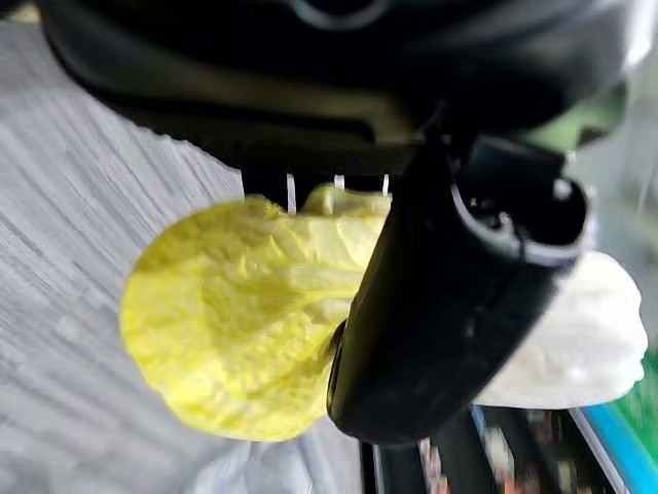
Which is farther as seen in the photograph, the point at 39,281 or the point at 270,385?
the point at 39,281

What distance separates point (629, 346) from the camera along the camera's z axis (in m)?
0.11

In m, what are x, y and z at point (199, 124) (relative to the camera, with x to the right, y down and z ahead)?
(-0.033, -0.032, 0.073)

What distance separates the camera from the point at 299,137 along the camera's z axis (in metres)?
0.07

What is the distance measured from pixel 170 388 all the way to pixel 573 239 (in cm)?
10.8

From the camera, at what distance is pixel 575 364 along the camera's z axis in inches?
4.52

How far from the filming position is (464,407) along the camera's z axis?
67 mm

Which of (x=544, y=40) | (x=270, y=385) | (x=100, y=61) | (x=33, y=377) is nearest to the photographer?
(x=544, y=40)

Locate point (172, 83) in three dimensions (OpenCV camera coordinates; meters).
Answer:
(-0.034, -0.035, 0.061)

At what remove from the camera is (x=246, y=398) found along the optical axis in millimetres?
99

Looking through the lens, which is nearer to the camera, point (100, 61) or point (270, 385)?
point (100, 61)

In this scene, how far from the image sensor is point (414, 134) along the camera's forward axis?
55 millimetres

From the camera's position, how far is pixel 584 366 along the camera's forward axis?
0.12 meters

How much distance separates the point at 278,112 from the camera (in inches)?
2.43

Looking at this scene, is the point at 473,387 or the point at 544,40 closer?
the point at 544,40

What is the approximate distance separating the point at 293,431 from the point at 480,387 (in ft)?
0.24

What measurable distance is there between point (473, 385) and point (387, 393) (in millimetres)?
18

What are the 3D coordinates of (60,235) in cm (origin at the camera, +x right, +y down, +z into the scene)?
(-71.6, -6.3, 78.7)

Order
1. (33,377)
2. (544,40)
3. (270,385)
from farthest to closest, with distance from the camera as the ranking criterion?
(33,377), (270,385), (544,40)

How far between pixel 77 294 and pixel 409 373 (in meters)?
1.01

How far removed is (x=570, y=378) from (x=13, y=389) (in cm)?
95.5

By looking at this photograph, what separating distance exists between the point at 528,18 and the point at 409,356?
0.180ft

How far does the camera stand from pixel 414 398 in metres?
0.07
